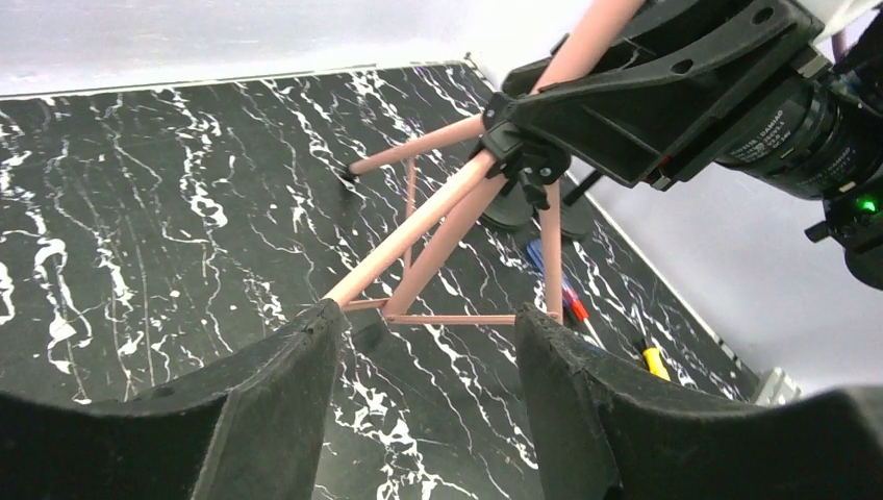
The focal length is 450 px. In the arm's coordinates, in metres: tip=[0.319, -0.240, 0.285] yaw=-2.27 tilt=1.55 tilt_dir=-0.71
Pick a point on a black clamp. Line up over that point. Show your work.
Black clamp: at (531, 164)
Where the gripper would land: (288, 478)
Offset right in the picture: about 0.064 m
Offset up in the picture: about 0.113 m
Picture right, in the arm's axes = (cos(yaw), sin(yaw)) = (cos(-2.27), sin(-2.27)) = (-0.644, -0.765)
Picture up, in the arm's axes = (-sin(yaw), cos(yaw)) = (0.765, -0.644)
Move = offset right * picture right + offset up * picture up = 0.064 * (-0.644, -0.765) + 0.113 * (0.765, -0.644) = (0.045, -0.122) m
Goal = tip + move = (0.319, -0.240) + (0.045, -0.122) = (0.364, -0.362) m
Length of the move = sqrt(0.045^2 + (-0.122)^2) = 0.130 m
Already lined up (within 0.02 m)? 0.130 >= 0.02, so no
